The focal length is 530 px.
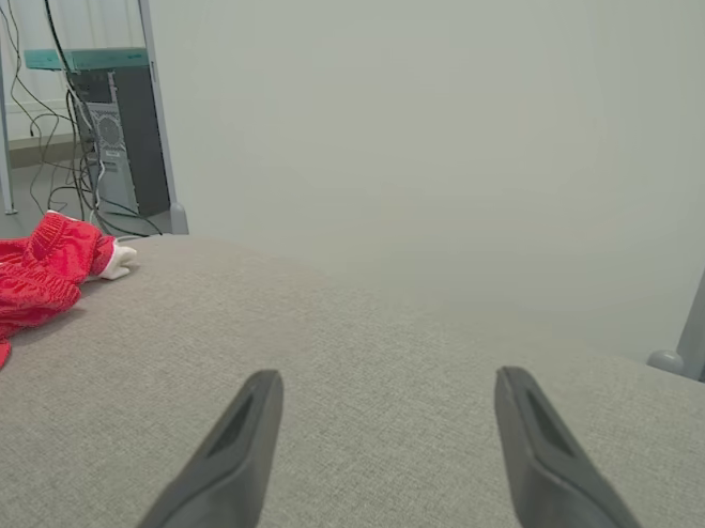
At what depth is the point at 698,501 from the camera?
210 mm

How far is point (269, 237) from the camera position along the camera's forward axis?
1008mm

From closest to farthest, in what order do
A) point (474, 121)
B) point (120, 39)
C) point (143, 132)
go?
point (474, 121) < point (143, 132) < point (120, 39)

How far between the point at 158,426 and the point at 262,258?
0.281m

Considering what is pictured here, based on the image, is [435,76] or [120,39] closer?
[435,76]

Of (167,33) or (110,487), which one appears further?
(167,33)

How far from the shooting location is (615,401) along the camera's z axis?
287 millimetres

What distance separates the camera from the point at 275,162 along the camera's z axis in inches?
37.07

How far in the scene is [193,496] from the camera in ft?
0.238

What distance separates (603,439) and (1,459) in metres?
0.287

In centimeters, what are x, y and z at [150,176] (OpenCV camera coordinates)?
(-70.8, -29.9, 194.6)

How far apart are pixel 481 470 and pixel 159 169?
6.372 feet

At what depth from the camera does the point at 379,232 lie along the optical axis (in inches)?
33.02

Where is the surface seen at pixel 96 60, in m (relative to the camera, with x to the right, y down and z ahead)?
(-0.744, -0.587, 1.661)

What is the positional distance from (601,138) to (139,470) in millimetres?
573

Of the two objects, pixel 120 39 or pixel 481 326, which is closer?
pixel 481 326

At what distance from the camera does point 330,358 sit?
0.318 meters

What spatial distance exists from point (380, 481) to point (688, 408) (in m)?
0.193

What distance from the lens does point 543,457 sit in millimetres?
74

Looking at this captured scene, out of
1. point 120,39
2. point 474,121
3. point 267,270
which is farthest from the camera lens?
point 120,39

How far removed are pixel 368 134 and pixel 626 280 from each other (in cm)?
40.9

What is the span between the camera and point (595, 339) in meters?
0.657

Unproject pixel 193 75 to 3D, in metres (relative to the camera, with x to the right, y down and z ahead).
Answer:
(-0.284, -0.332, 1.010)
